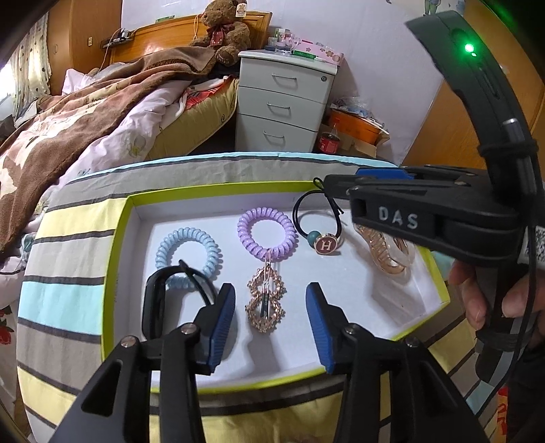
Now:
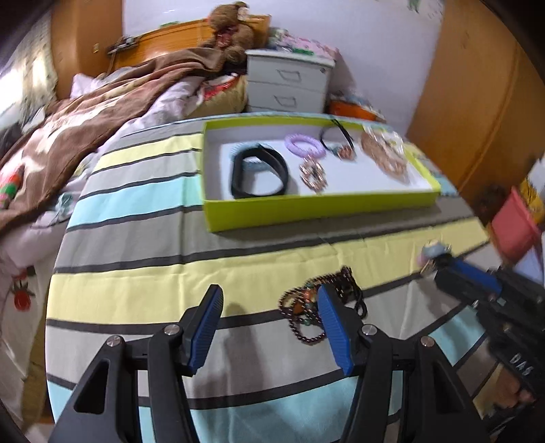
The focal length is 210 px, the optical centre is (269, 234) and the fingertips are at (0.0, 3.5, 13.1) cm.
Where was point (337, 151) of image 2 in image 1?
[315, 242]
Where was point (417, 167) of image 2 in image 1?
[427, 262]
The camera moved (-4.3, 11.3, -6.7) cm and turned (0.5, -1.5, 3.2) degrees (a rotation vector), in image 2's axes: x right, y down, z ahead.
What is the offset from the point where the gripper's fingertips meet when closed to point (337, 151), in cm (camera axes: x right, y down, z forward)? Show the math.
In image 1: (315, 242)
Lens distortion: too large to triangulate
Depth by eye: about 24.2 cm
Right of the camera: about 8.7 cm
Down from the camera: about -10.5 cm
From the fingertips = (right, down, depth) - fingertips = (8.7, -10.5, 24.2) - (0.0, 3.5, 13.1) = (8.7, -14.0, 11.1) cm
Between the fingers? no
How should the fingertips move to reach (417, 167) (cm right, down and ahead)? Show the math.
In image 1: (427, 262)
Lens distortion: too large to triangulate
Depth by eye: about 23.0 cm
Right of the camera: about 20.8 cm
Down from the camera: about -9.4 cm
From the fingertips = (right, down, depth) - fingertips = (20.8, -9.4, 23.0) - (0.0, 3.5, 13.1) = (20.8, -12.9, 9.9) cm
Between the fingers? no
